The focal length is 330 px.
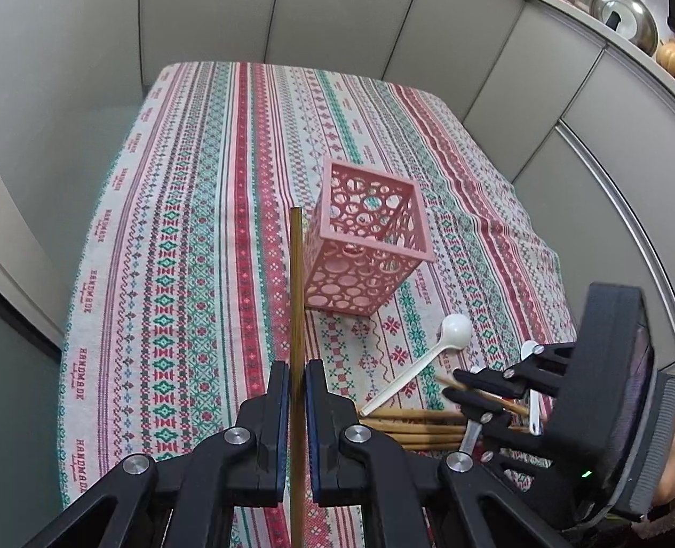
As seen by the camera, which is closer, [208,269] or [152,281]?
[152,281]

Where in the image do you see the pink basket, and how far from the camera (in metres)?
(370, 242), 0.198 metres

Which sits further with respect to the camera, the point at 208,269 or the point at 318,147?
the point at 318,147

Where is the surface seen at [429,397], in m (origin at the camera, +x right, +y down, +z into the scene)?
(0.083, 0.107, 0.266)

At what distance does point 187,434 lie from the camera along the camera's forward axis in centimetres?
19.2

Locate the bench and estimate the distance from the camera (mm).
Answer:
[201, 226], 285 mm

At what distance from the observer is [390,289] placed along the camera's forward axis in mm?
248

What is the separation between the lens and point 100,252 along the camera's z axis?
0.237 m

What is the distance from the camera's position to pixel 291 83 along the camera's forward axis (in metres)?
0.501

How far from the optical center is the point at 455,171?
18.97 inches

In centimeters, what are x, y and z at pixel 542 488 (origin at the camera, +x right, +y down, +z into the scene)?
(12.1, 11.6, 12.8)

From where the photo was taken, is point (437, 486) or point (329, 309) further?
point (329, 309)

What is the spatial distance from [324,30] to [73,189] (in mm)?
826

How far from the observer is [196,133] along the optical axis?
0.366m

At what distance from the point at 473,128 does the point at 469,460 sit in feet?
4.440

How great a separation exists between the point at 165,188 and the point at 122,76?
0.677 m

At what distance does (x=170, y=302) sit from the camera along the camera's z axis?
23.9cm

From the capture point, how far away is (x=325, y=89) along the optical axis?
51.9 cm

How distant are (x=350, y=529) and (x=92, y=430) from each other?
0.201 m
